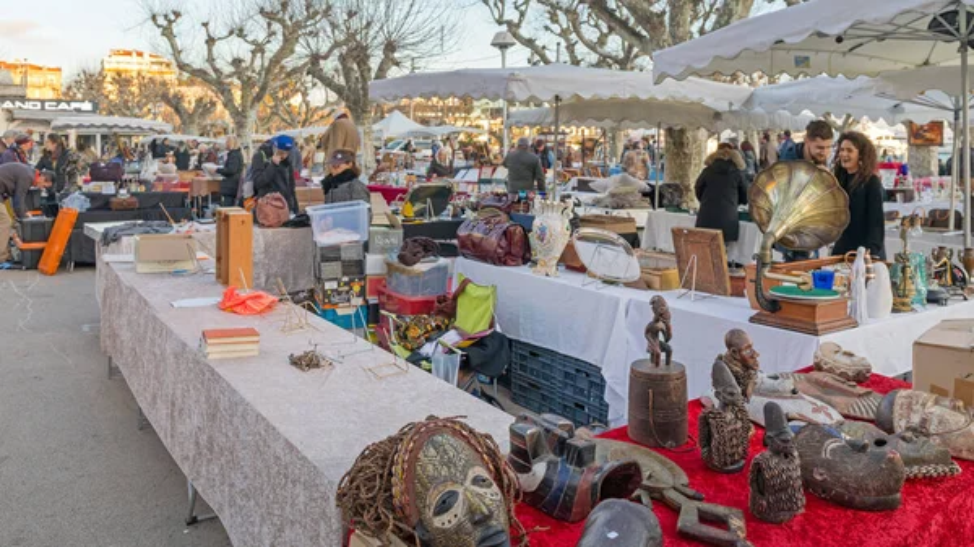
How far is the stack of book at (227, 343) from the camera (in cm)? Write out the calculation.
Edge pixels: (201, 344), (260, 340)
Physical size ≈ 23.7 cm
Size in the image = √((260 - 201)² + (344 - 340)²) = 59 px
Focal length ≈ 810 px
Depth = focal length · physical size / size in the image = 810 · 23.7 / 59 = 325.4 cm
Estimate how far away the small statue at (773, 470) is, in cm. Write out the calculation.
Edge pixels: (777, 403), (777, 524)
Physical size ≈ 26.0 cm
Size in the image = 524 - 403 = 121 px
Depth = focal length · physical size / size in the image = 810 · 26.0 / 121 = 174.0 cm
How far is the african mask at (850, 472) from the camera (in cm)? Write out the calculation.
Edge pixels: (793, 439), (905, 478)
Physical size ≈ 27.0 cm
Size in the image = √((905 - 793)² + (478 - 439)²) = 119 px
Depth = focal length · physical size / size in the image = 810 · 27.0 / 119 = 183.8 cm
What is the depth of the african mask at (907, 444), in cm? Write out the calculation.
Edge pixels: (838, 431), (960, 467)
Physical size ≈ 31.9 cm
Size in the image = √((960 - 838)² + (467 - 431)²) = 127 px
Depth = focal length · physical size / size in the image = 810 · 31.9 / 127 = 203.5 cm
